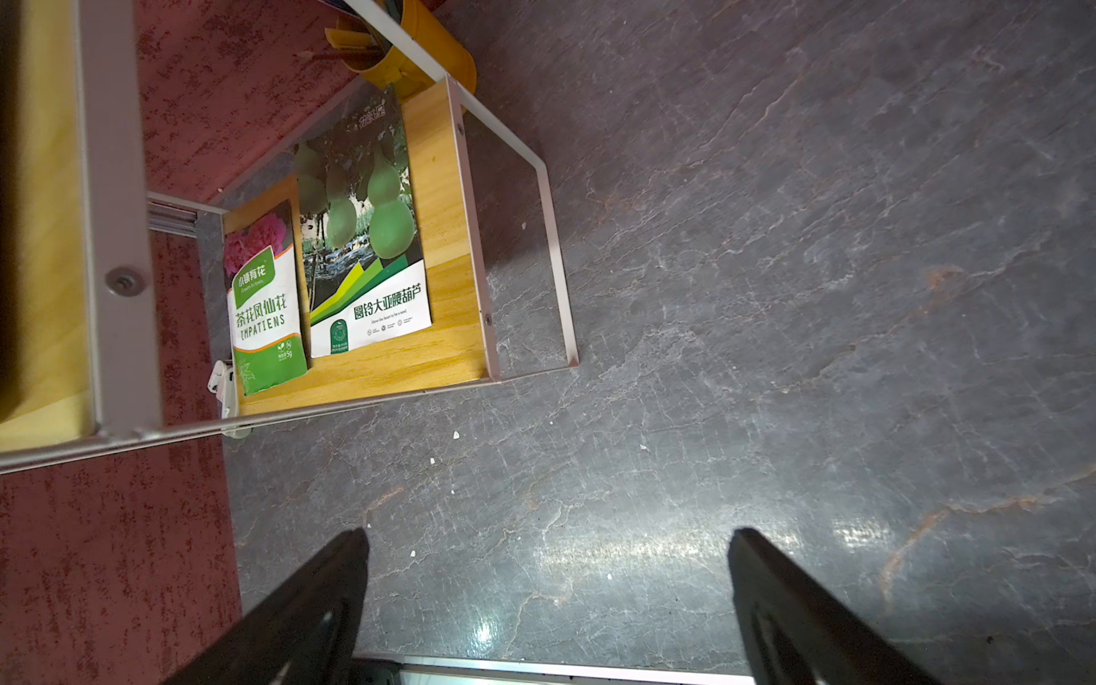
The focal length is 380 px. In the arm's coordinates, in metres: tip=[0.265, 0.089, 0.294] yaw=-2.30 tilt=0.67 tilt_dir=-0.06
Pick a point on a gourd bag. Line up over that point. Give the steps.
Gourd bag: pixel (368, 238)
Spot straight below the gripper: (682, 410)
Offset right in the picture ≈ -0.204 m
Offset up in the picture ≈ 0.128 m
Picture right, in the arm's axes = (cos(yaw), sin(yaw)) = (cos(-2.30), sin(-2.30)) = (-0.666, -0.746)
Picture up, in the arm's axes = (-sin(yaw), cos(yaw)) = (0.746, -0.666)
Move = offset right × picture right + offset up × picture up = -0.204 × (-0.666, -0.746) + 0.128 × (0.746, -0.666) = (0.231, 0.067) m
Goal = tip + move = (0.265, 0.089) + (0.231, 0.067) = (0.496, 0.156) m
Length of the move = √(0.231² + 0.067²) = 0.241 m
Lined up before the move (within 0.02 m)? 0.241 ≥ 0.02, so no
